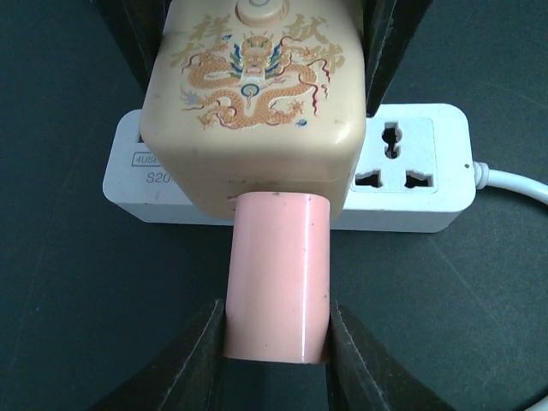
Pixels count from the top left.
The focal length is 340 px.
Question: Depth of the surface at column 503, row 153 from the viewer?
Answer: Looks like 159 mm.

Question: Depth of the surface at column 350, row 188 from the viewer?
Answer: Looks like 139 mm.

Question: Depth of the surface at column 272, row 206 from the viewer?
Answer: Looks like 88 mm.

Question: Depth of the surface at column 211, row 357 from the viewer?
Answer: Looks like 81 mm.

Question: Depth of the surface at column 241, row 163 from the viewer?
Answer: Looks like 84 mm.

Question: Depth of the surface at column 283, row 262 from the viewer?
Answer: Looks like 84 mm.

